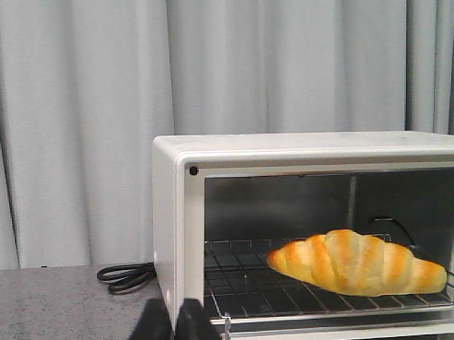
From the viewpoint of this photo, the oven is 64.8 centimeters away.
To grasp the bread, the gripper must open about 5.7 centimeters.
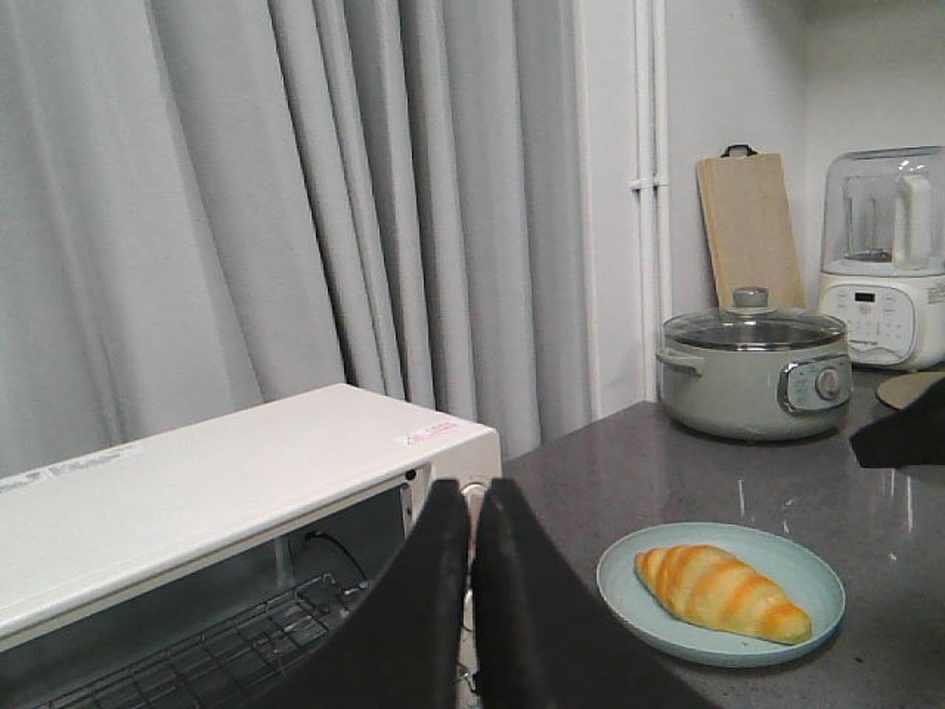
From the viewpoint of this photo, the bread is 59.2 centimeters away.
